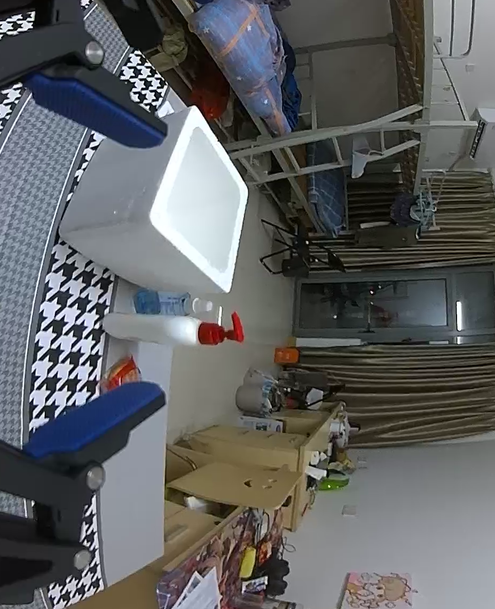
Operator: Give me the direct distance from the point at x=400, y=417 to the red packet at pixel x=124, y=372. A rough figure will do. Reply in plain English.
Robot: They're about 3.6 m apart.
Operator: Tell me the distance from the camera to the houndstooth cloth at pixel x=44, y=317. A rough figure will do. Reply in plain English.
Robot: Somewhere near 0.3 m.
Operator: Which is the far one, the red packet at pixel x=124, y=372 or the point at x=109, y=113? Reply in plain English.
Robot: That's the red packet at pixel x=124, y=372.
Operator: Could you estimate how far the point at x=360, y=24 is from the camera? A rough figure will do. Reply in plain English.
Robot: Somewhere near 1.7 m.
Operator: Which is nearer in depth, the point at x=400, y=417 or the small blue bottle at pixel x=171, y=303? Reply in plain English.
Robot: The small blue bottle at pixel x=171, y=303 is nearer the lens.
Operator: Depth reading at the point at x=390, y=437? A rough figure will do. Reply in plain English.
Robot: Close to 3.2 m.
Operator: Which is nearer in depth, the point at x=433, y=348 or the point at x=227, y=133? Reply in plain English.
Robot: That's the point at x=227, y=133.
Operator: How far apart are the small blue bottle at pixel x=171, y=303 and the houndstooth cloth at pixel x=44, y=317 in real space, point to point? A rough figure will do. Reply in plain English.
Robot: Estimated: 0.2 m.
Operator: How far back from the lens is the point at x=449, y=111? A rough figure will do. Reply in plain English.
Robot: Looks like 2.4 m.
